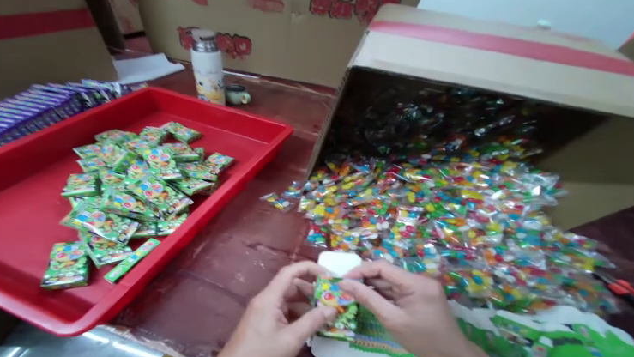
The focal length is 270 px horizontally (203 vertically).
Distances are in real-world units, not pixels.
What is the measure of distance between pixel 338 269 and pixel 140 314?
0.899ft

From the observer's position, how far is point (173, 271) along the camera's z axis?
13.65 inches

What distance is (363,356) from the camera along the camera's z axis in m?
0.302

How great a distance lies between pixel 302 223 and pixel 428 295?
0.902 feet

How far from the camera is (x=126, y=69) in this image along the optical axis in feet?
2.664

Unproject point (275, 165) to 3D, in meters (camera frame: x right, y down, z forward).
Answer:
(-0.095, -0.035, 0.601)

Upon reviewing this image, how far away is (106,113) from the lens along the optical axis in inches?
21.91

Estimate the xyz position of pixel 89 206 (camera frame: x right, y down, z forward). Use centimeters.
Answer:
(-31.4, 5.0, 33.0)

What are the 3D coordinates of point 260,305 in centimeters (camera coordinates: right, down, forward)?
(-5.2, 15.5, 22.4)

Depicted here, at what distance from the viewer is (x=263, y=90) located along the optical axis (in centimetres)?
89.5

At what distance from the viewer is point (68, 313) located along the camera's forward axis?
268 millimetres

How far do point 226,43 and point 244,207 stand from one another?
740 millimetres

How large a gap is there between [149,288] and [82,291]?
85 mm

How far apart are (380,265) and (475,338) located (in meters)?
0.225

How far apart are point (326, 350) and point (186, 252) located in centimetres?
26.3

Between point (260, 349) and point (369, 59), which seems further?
point (369, 59)

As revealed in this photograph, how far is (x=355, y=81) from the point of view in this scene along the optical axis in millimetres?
685

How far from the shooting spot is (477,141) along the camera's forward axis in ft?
1.878

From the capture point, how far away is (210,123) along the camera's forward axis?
608mm
